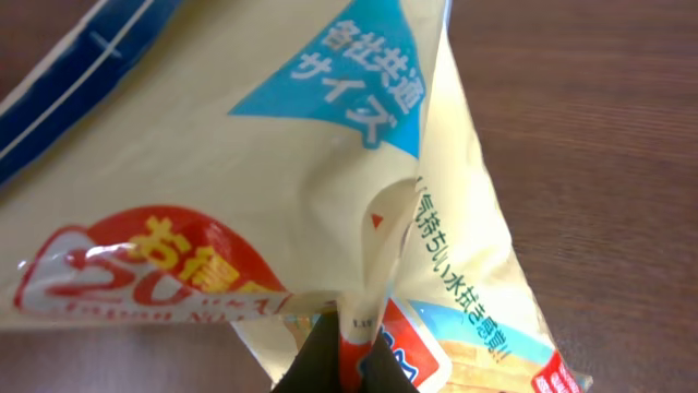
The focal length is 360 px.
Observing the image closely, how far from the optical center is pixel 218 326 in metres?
0.220

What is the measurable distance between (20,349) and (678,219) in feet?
1.365

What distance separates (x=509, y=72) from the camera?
0.228 m

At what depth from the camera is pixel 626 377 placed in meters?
0.190

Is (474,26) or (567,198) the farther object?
(474,26)

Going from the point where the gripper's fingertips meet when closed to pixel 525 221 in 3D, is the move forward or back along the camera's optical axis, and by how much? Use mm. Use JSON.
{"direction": "forward", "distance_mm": 116}

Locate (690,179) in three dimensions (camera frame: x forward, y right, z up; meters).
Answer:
(0.205, 0.201, 0.009)

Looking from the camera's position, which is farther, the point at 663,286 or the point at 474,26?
the point at 474,26

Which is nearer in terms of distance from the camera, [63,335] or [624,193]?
[624,193]

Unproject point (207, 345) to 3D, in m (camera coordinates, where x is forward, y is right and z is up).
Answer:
(0.219, -0.086, -0.093)

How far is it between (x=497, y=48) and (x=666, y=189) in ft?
0.428

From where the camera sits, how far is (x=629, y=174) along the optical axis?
8.21 inches

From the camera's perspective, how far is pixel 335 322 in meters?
0.081

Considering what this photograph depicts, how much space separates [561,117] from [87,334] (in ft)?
1.092

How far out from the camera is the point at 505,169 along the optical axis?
0.217 meters

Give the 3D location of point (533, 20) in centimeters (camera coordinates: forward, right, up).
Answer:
(23.2, 12.4, 11.6)

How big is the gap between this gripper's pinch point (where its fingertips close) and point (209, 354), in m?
0.162

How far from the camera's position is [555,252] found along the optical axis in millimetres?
206

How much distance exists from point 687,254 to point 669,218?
0.84 inches

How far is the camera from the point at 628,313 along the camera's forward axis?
19.6 cm

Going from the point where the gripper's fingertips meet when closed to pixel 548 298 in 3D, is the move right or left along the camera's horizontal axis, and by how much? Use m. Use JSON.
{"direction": "right", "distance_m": 0.116}

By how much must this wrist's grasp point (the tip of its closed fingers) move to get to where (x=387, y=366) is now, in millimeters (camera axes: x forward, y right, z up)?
(-32, 8, 4)

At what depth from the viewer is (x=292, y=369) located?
0.062m

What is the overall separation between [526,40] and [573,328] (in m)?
0.179

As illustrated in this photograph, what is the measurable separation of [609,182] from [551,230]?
4.6cm
